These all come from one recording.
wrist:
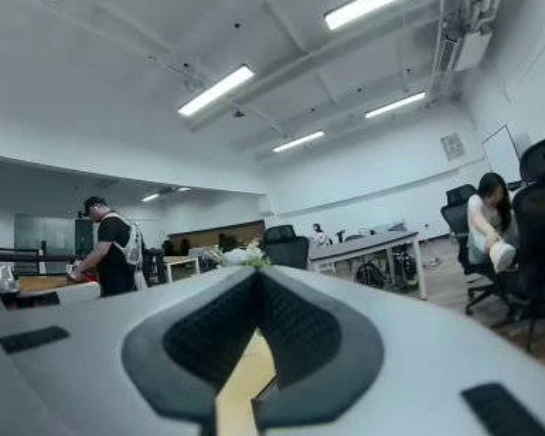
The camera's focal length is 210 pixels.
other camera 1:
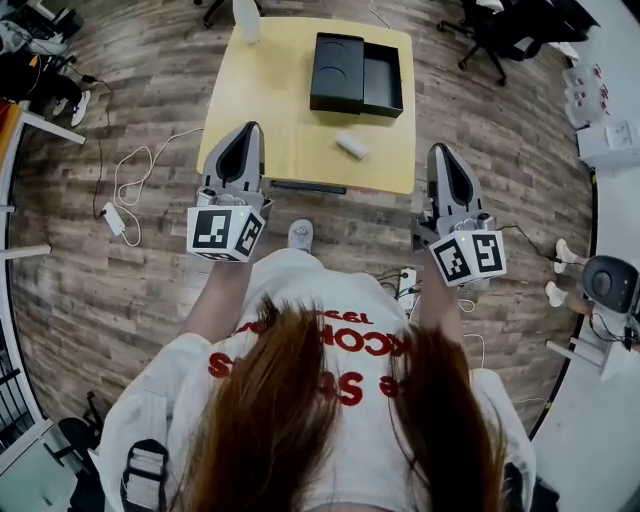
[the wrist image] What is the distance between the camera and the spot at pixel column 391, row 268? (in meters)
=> 2.8m.
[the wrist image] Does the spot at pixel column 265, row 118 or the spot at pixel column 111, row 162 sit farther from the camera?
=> The spot at pixel column 265, row 118.
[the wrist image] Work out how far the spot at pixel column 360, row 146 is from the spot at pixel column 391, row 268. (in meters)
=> 3.2m.
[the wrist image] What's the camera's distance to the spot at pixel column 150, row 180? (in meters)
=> 3.2m.
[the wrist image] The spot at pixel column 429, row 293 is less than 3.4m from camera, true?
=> Yes.
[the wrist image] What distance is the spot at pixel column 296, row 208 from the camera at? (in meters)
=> 5.8m.
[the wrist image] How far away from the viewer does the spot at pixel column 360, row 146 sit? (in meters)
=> 4.9m.
